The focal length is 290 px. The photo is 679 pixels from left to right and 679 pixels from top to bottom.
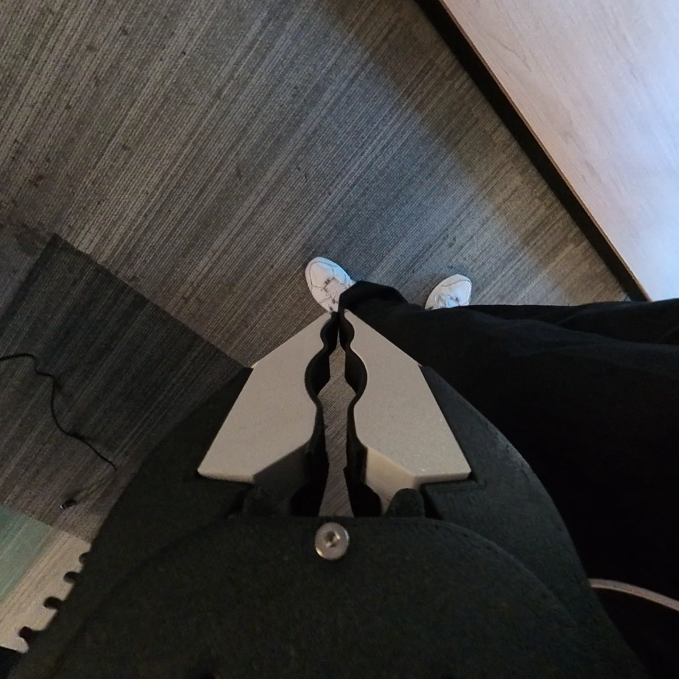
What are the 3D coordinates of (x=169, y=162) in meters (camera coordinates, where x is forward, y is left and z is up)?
(0.705, 0.416, 0.434)

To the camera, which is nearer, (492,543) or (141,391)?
(492,543)

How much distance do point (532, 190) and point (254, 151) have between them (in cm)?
74.8

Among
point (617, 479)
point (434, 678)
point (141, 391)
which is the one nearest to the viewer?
point (434, 678)

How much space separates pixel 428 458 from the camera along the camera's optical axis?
6.8cm

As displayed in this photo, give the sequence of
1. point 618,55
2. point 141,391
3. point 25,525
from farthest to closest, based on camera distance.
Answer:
point 25,525, point 141,391, point 618,55

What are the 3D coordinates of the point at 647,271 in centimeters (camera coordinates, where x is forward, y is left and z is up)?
(79.3, -84.8, 19.0)

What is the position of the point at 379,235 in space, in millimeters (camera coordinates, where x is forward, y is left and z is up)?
(798, -111, 289)

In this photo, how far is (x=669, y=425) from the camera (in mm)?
128

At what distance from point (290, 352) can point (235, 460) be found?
4.3 centimetres

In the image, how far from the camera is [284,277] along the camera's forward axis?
811 mm

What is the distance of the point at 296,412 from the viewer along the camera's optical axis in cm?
8.0

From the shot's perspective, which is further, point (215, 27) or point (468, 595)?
point (215, 27)

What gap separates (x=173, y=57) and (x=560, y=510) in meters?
1.000

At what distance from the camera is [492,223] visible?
811mm

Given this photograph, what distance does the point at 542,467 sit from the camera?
16.1 cm

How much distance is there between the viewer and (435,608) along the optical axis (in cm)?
4.3

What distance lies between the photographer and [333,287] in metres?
0.769

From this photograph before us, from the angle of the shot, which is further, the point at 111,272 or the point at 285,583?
the point at 111,272

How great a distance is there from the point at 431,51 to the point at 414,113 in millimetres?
126

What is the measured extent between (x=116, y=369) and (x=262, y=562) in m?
1.034

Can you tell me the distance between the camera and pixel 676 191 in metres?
0.731

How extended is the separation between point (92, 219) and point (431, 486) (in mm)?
986
